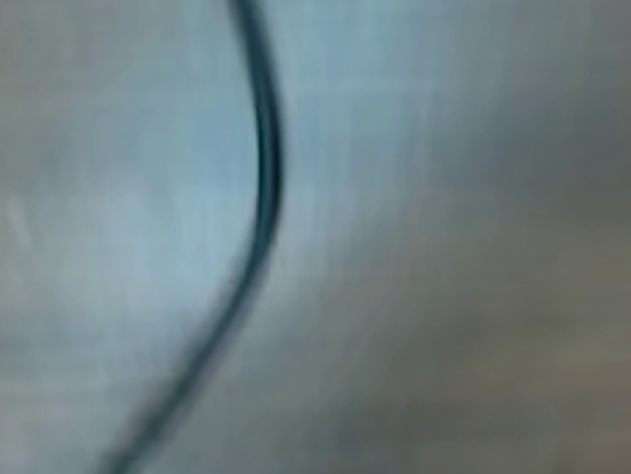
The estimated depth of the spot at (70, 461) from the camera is 194 mm.
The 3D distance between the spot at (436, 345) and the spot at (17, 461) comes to 95 mm.
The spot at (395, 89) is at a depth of 190 mm.
